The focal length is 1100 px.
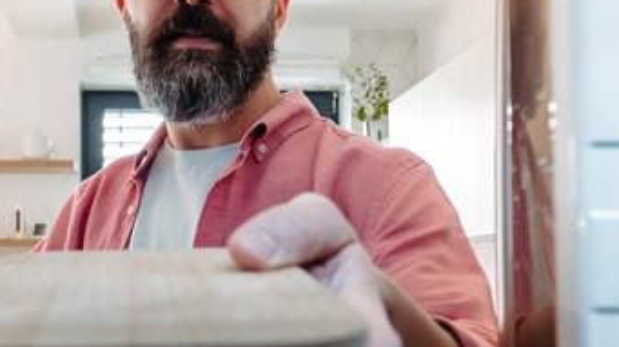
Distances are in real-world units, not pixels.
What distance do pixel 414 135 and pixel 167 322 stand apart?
3.67m

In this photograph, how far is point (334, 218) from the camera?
50 centimetres

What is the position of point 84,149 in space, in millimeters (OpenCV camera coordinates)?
(-916, -99, 4443)

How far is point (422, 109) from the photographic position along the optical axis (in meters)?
3.88

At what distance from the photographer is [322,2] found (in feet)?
13.9

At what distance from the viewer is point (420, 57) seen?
465 centimetres

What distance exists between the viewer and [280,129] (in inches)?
48.3

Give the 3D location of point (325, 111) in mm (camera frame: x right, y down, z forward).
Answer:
(63, -256, 4679)

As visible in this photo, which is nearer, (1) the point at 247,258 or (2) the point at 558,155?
(1) the point at 247,258

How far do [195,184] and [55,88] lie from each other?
3.14 meters

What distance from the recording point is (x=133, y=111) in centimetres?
447

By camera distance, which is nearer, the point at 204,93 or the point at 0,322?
the point at 0,322

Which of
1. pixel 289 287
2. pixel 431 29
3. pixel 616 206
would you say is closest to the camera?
pixel 289 287

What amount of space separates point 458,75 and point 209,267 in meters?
3.06

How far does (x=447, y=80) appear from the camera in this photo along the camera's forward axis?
3538 mm

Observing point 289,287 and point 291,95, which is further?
point 291,95

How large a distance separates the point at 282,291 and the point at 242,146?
2.83 feet

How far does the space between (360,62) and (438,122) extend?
3.39ft

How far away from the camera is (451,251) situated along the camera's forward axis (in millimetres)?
972

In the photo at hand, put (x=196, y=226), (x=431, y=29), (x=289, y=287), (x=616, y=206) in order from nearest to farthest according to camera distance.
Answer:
1. (x=289, y=287)
2. (x=616, y=206)
3. (x=196, y=226)
4. (x=431, y=29)

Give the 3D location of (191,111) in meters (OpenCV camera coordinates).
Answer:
(-0.14, -0.07, 1.29)

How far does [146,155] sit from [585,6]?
88 centimetres

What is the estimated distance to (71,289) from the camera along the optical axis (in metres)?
0.35
